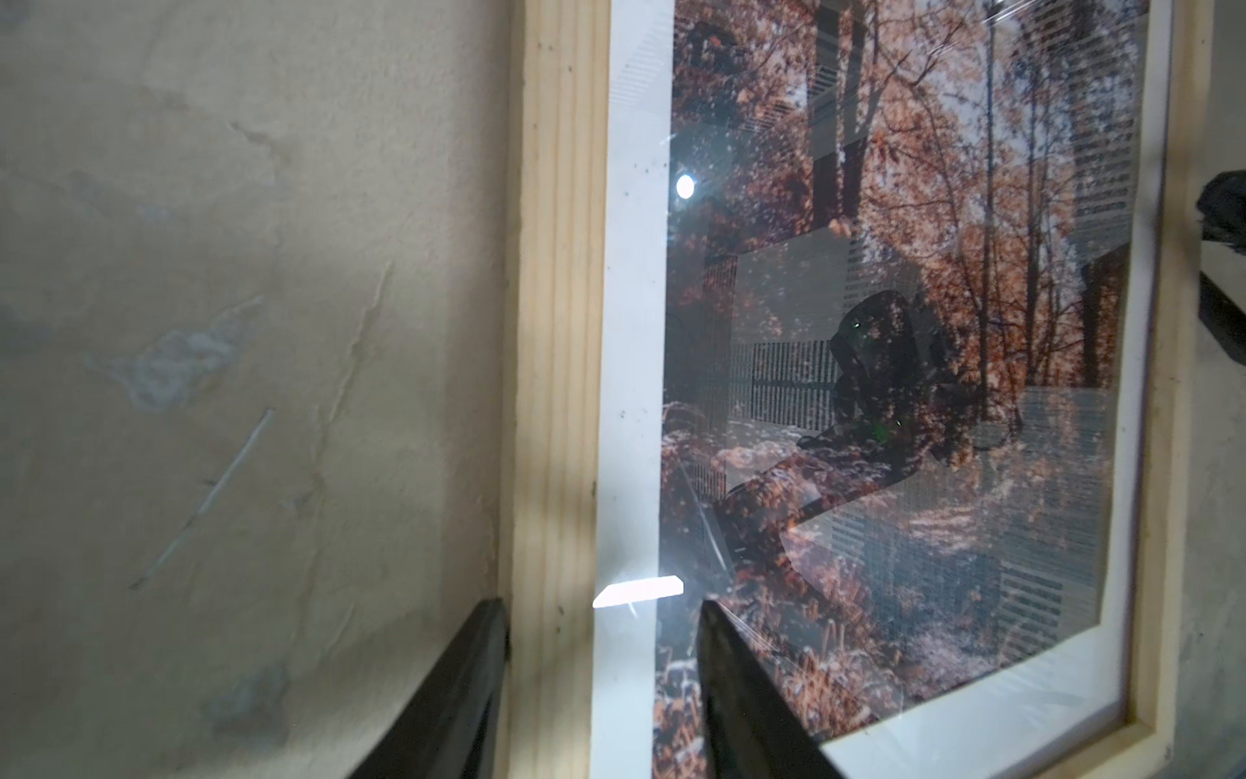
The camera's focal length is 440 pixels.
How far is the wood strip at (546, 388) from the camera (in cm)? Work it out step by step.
Physical span ≈ 2.2 cm
Endpoints: (503, 387), (598, 390)
Span in pixels = sqrt((598 - 503)^2 + (390 - 387)^2) = 95 px
Depth = focal length * physical span / span in pixels = 440 * 2.2 / 95 = 10.2 cm
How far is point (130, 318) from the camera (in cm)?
8.6
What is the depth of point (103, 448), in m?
0.085
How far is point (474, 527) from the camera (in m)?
0.110
